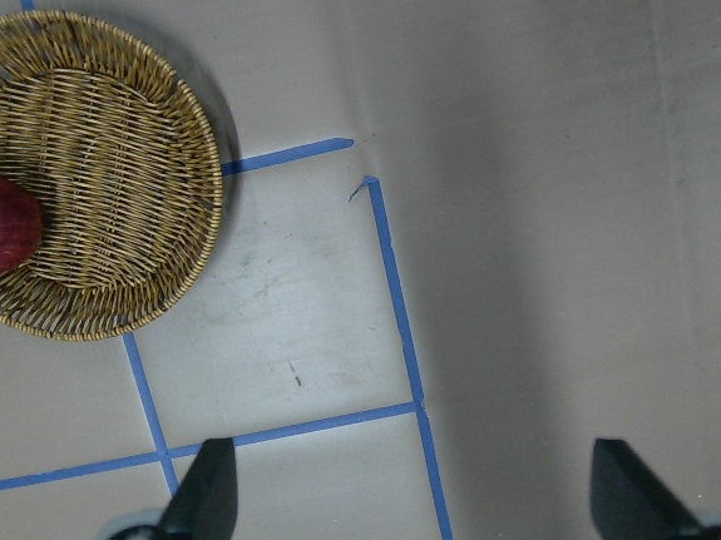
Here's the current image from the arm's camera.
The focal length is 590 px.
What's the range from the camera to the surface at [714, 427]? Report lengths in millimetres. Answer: 522 mm
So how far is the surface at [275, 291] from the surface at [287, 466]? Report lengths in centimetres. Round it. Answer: 17 cm
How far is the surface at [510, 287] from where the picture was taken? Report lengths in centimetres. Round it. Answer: 50 cm
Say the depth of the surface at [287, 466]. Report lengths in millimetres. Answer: 536 mm
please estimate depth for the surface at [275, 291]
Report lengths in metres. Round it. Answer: 0.50 m
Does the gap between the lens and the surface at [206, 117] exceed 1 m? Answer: No
